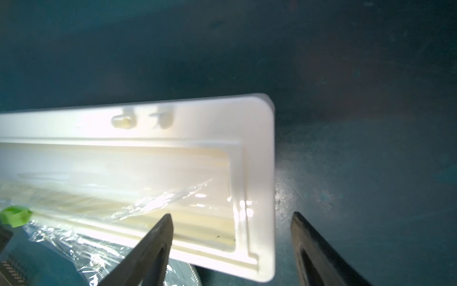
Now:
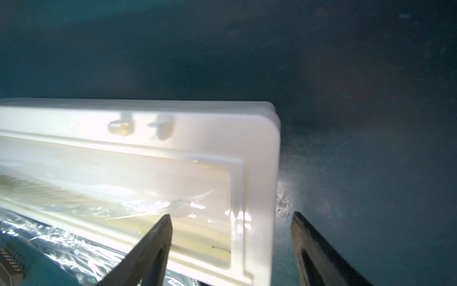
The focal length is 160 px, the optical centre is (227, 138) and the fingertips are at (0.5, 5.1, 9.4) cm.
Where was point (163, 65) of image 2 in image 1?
[153, 66]
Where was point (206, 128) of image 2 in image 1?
[204, 114]
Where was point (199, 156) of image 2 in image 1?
[199, 142]
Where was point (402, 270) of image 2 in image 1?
[390, 247]
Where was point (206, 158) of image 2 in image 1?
[206, 143]
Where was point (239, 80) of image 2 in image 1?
[223, 75]
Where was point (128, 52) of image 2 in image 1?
[122, 57]
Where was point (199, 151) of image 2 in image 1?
[199, 137]
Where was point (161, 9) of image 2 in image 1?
[150, 14]
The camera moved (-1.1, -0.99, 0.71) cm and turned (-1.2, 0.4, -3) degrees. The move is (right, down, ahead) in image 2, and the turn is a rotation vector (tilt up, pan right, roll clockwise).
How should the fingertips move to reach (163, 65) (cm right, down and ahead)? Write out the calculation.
Same point in image 1: (153, 66)
Lens distortion: small
Without the rotation = (153, 66) rotated by (1.2, -0.4, 3) degrees = (155, 58)
Disparity in x = 155 - 163 = -8 px, too small to triangulate
Depth by eye ~ 14.6 cm
Right of the camera ~ -5.8 cm
Down from the camera ~ -6.2 cm
Offset = (right, down, depth) - fingertips = (-5.8, -6.2, 14.6) - (0.5, 5.1, 9.4) = (-6.3, -11.3, 5.2) cm
Is that point where the fingertips would close? no
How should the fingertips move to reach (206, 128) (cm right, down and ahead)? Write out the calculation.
Same point in image 1: (204, 114)
Lens distortion: small
Without the rotation = (204, 114) rotated by (1.2, -0.4, 3) degrees = (204, 109)
Disparity in y = 109 - 128 = -19 px
Pixels from centre = 109 - 138 = -29 px
Depth = (focal length * move down - pixels from centre * move ahead) / disparity = (160 * (-0.99) - (-29) * 0.71) / (-19) = (-158.4 - (-20.59)) / (-19) = -137.81 / (-19) = 7.3 cm
Right of the camera = (x - centre x) * depth / focal length = (206 - 227) * 7.3 / 160 = -1.0 cm
Down from the camera = (y - centre y) * depth / focal length = (128 - 138) * 7.3 / 160 = -0.5 cm
Offset = (right, down, depth) - fingertips = (-1.0, -0.5, 7.3) - (0.5, 5.1, 9.4) = (-1.5, -5.6, -2.1) cm
Is that point where the fingertips would close? no
